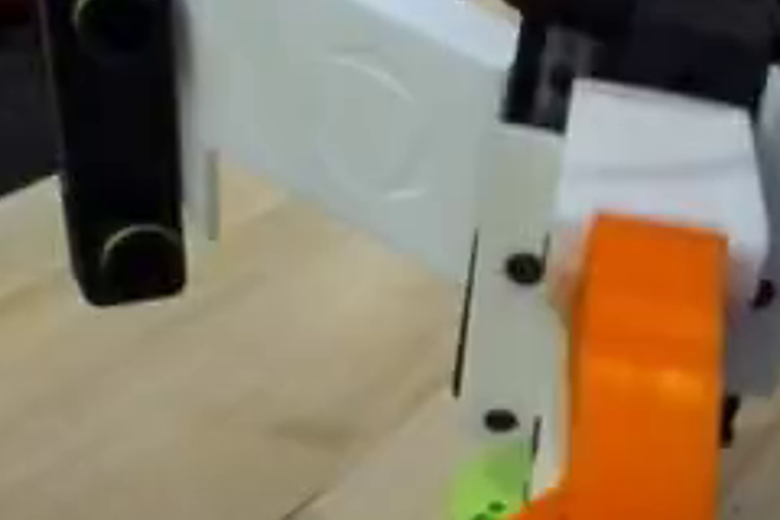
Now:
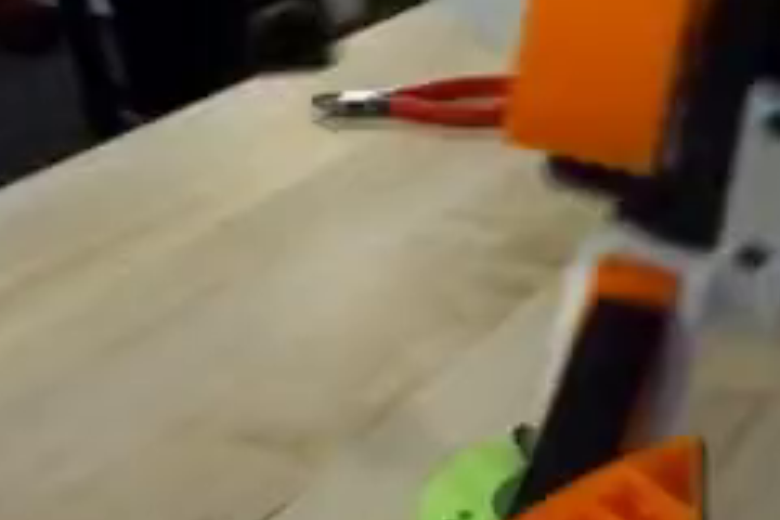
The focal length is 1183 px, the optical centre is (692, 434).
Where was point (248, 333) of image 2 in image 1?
[283, 324]
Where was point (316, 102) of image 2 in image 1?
hidden
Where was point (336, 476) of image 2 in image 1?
[368, 466]
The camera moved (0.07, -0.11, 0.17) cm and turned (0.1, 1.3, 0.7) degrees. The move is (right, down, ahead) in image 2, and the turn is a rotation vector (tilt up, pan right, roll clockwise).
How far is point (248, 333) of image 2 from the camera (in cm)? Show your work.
In image 1: (283, 324)
Lens distortion: small
With the camera's turn undone = (283, 324) rotated by (-0.1, -1.3, -0.7) degrees = (251, 330)
Shift in x = 251 − 248 = 3 px, too small to triangulate
Estimated depth ≈ 53.6 cm
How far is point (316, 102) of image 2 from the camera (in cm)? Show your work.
In image 1: hidden, so can't triangulate
Estimated depth ≈ 75.1 cm
